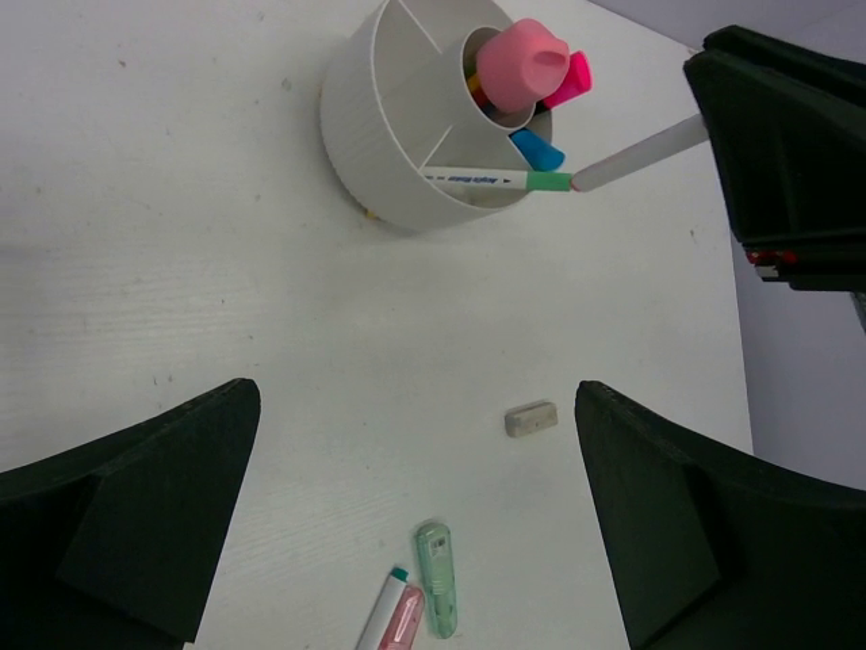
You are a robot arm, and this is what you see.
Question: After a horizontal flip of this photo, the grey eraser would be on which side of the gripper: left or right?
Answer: Left

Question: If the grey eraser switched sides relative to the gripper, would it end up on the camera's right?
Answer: No

